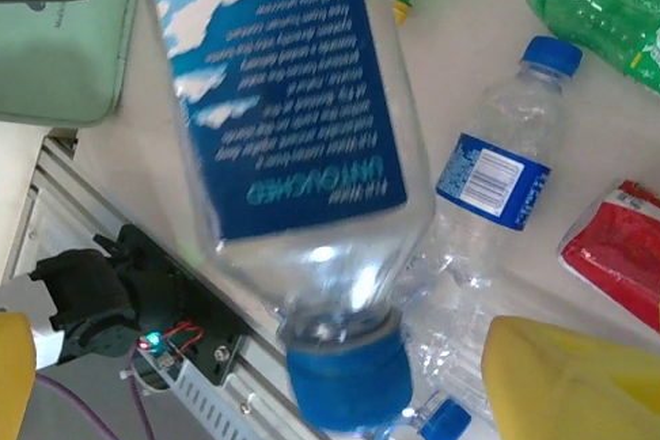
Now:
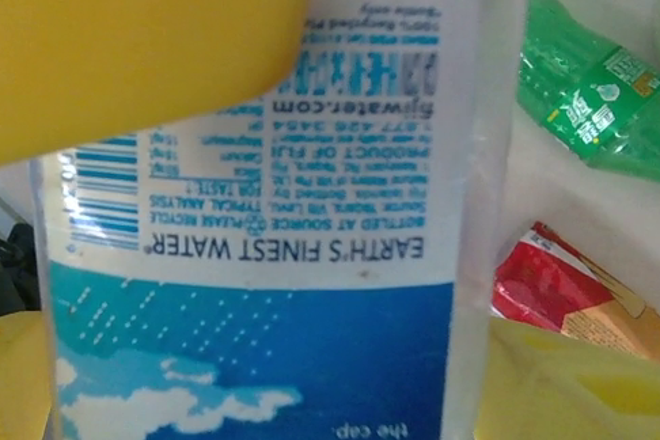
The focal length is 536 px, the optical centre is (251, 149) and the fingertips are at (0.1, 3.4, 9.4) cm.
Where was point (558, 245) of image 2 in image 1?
[652, 203]
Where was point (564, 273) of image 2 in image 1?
out of view
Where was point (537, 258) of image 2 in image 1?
[627, 220]
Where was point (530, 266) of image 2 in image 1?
[619, 229]
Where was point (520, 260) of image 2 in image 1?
[608, 222]
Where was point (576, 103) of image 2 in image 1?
out of view
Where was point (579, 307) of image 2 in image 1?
out of view
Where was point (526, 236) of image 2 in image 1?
[611, 196]
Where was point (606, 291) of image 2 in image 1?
out of view
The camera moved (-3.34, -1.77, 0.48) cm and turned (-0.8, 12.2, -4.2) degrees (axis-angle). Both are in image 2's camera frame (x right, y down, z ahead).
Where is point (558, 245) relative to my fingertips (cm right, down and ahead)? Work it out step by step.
In image 1: (652, 203)
Lens distortion: small
Corrected for the turn = (652, 203) rotated by (0.8, -12.2, 4.2) degrees = (492, 211)
Disparity in x = 492 − 558 = -66 px
Pixels from centre = 492 − 251 = 241 px
Depth = (focal length × move right − pixels from centre × move ahead) / disparity = (536 × (-3.34) − 241 × 0.48) / (-66) = (-1790.24 − 115.68) / (-66) = -1905.92 / (-66) = 28.9 cm
Right of the camera ≈ 16.8 cm
Down from the camera ≈ 5.2 cm
From the fingertips = (right, down, depth) − fingertips = (16.8, 5.2, 28.9) − (0.1, 3.4, 9.4) = (16.7, 1.8, 19.5) cm
If I closed now, would that point be between the fingertips? no
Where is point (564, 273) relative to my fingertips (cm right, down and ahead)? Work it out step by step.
In image 1: out of view, so can't triangulate
Depth ≈ 28.5 cm
Right of the camera ≈ 16.9 cm
Down from the camera ≈ 6.7 cm
From the fingertips = (right, down, depth) − fingertips = (16.9, 6.7, 28.5) − (0.1, 3.4, 9.4) = (16.8, 3.3, 19.1) cm
If I closed now, would that point be between the fingertips? no
